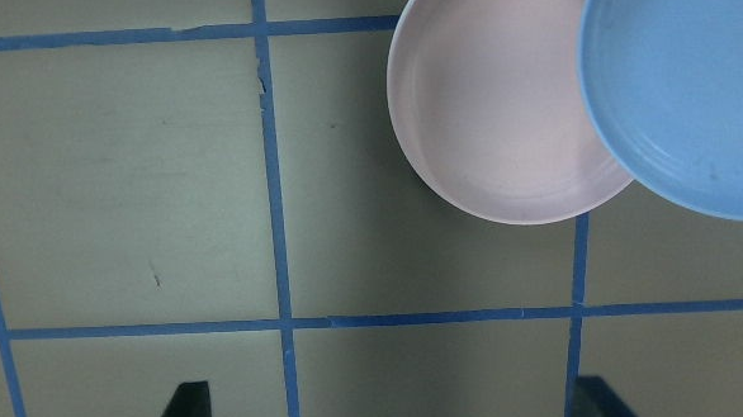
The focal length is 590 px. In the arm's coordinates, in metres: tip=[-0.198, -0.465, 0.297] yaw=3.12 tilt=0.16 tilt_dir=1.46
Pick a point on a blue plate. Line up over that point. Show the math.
Blue plate: at (662, 17)
Going straight down, the gripper lands at: (362, 149)
Offset right in the picture ≈ 0.179 m
Offset up in the picture ≈ 0.098 m
Picture right, in the arm's axes = (cos(yaw), sin(yaw)) = (cos(3.12), sin(3.12)) = (-1.000, 0.022)
Picture up, in the arm's axes = (-sin(yaw), cos(yaw)) = (-0.022, -1.000)
Move = offset right × picture right + offset up × picture up = 0.179 × (-1.000, 0.022) + 0.098 × (-0.022, -1.000) = (-0.181, -0.094) m
Target = tip + move = (-0.198, -0.465) + (-0.181, -0.094) = (-0.379, -0.559) m
Distance to move = √((-0.181)² + (-0.094)²) = 0.204 m
Lined up already (within 0.02 m)? 0.204 ≥ 0.02, so no
